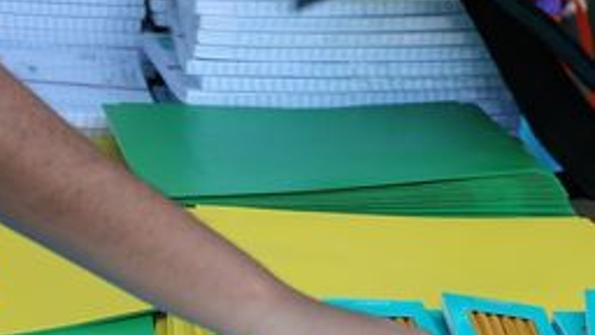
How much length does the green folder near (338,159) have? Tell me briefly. The overall length of the green folder near (338,159) works out to 0.3 m.
